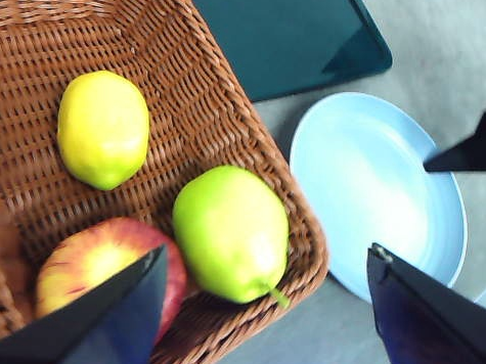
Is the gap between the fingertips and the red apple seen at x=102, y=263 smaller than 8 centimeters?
no
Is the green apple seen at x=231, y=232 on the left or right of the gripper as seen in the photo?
left
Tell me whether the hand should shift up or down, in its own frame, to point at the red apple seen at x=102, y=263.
down
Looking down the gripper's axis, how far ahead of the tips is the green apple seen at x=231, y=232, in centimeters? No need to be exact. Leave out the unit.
12
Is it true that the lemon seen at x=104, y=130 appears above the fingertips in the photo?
yes
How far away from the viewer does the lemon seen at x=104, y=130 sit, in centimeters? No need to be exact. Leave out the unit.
28
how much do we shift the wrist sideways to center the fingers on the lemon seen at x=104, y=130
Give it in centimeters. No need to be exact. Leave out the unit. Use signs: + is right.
-10
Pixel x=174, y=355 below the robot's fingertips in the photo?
yes
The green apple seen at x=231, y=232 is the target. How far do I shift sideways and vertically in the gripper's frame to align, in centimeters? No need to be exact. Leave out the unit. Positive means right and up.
-2, -6
